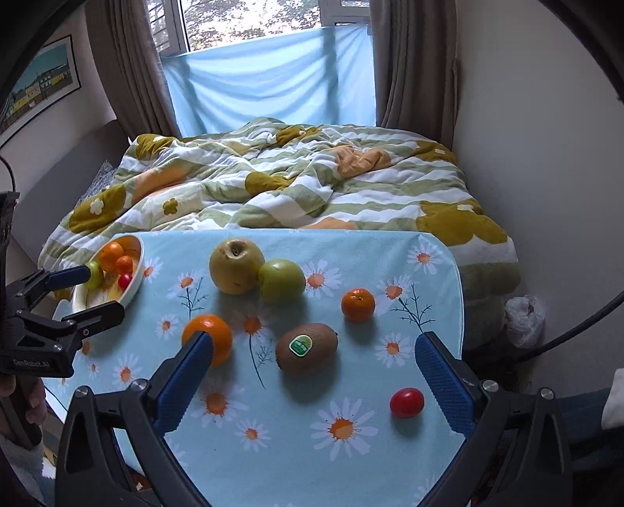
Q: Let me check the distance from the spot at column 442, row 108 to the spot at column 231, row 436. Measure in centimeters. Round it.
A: Just about 150 centimeters.
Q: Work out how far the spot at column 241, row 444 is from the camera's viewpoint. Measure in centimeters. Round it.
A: 19 centimeters, roughly.
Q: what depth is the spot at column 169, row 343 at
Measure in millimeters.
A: 259 millimeters, roughly.
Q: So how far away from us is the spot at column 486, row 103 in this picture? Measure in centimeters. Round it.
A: Somewhere near 59 centimeters.
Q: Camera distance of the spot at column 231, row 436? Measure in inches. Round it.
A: Close to 7 inches.
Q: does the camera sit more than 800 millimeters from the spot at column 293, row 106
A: yep
